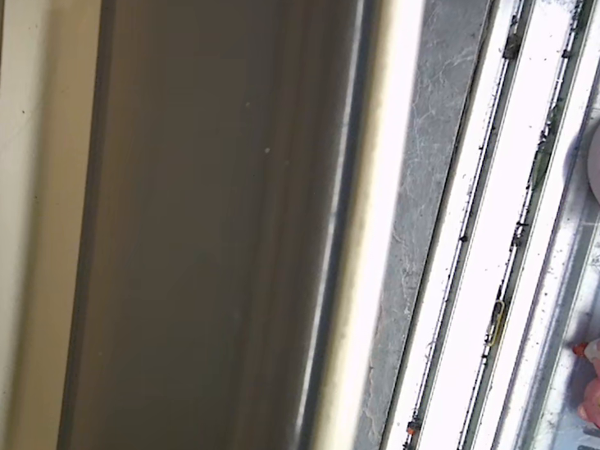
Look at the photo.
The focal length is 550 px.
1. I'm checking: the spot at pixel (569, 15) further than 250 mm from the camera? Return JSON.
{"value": true}
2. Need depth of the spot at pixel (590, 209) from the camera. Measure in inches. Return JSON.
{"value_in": 15.8}
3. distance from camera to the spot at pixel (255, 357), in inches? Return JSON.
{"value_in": 3.8}
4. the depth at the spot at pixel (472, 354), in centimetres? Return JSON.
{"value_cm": 40.1}
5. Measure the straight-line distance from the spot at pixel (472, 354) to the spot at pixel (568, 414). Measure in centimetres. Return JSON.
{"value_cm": 6.0}
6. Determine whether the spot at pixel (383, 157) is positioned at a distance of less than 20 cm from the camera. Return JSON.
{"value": true}
